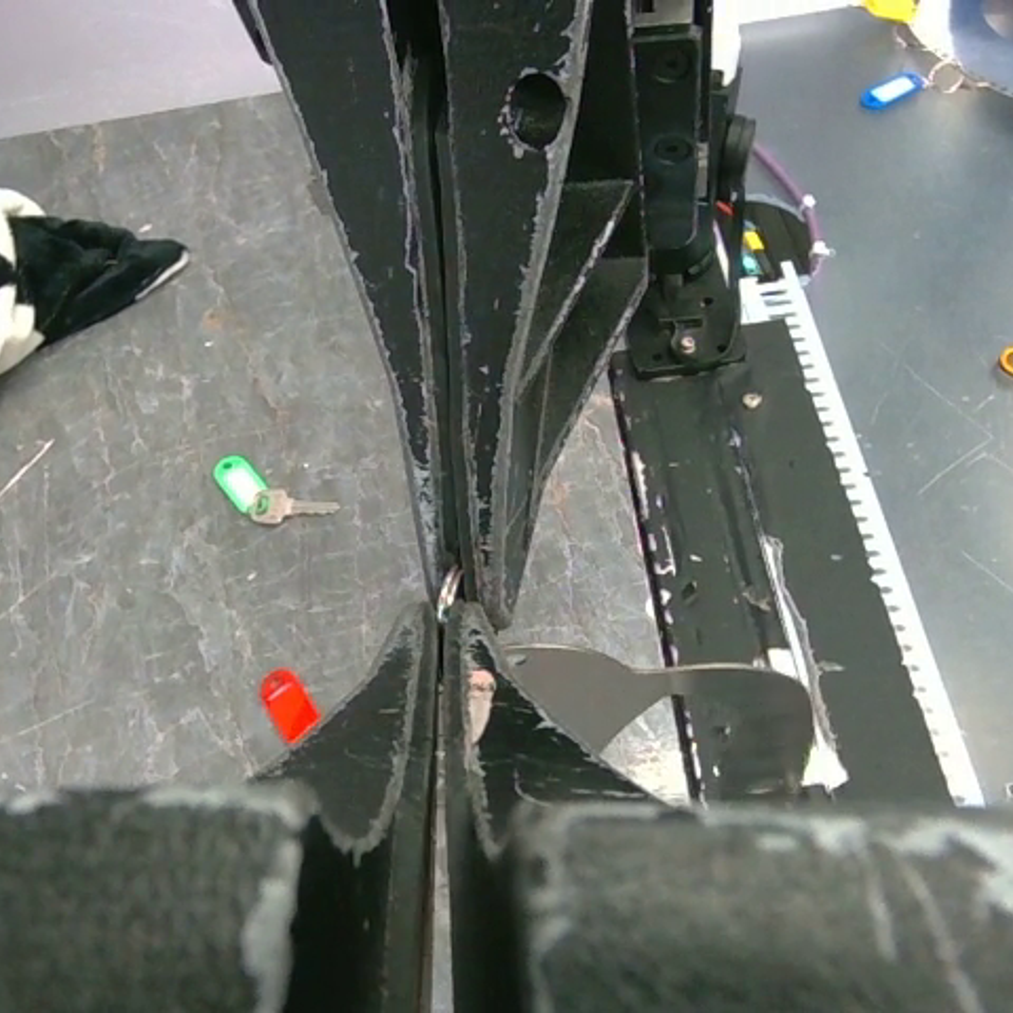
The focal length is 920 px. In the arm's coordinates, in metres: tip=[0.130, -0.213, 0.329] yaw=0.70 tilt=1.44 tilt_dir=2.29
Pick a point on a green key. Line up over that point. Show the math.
Green key: pixel (243, 486)
Where the gripper would land: (565, 909)
Offset right in the image ≈ -0.180 m
Offset up in the image ≈ 0.246 m
Image right, in the arm's axes = (cos(yaw), sin(yaw)) = (cos(0.70), sin(0.70)) = (0.765, 0.644)
Image up, in the arm's axes = (-sin(yaw), cos(yaw)) = (-0.644, 0.765)
Move = offset right × image right + offset up × image up = -0.180 × (0.765, 0.644) + 0.246 × (-0.644, 0.765) = (-0.296, 0.072) m
Goal = tip + move = (0.130, -0.213) + (-0.296, 0.072) = (-0.166, -0.141) m
Length of the move = √((-0.296)² + 0.072²) = 0.305 m
Already lined up (within 0.02 m)? 0.305 ≥ 0.02, so no
